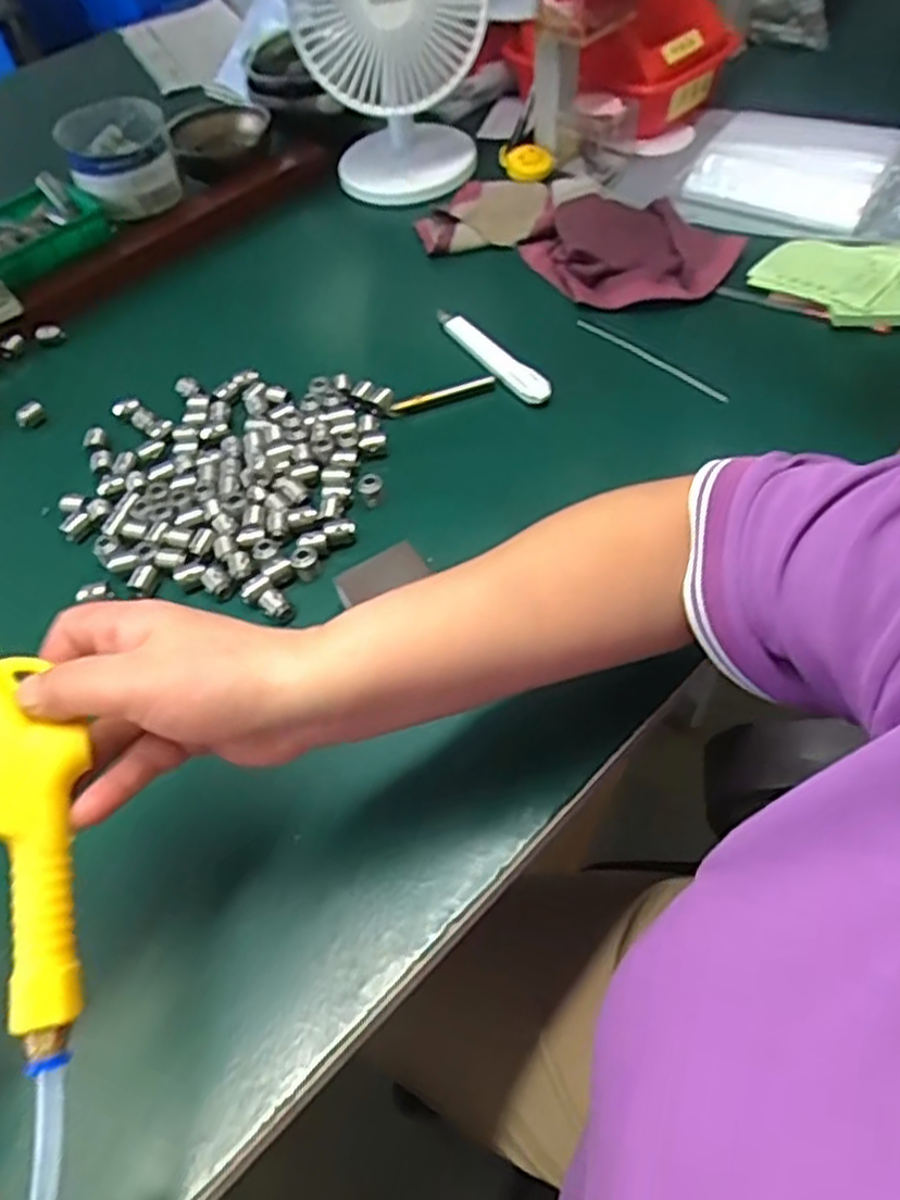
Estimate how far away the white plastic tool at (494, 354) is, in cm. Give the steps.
Edges: (438, 316), (549, 400)
Actual size across the line of sight ≈ 10.7 cm
Size in pixels = √((549 - 438)² + (400 - 316)²) = 139 px
Focal length ≈ 800 px
Depth = focal length · actual size / size in pixels = 800 · 10.7 / 139 = 61.6 cm
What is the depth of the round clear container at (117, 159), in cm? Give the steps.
Edges: (99, 101), (140, 220)
Actual size across the line of sight ≈ 12.3 cm
Size in pixels = √((140 - 99)² + (220 - 101)²) = 126 px
Depth = focal length · actual size / size in pixels = 800 · 12.3 / 126 = 78.1 cm
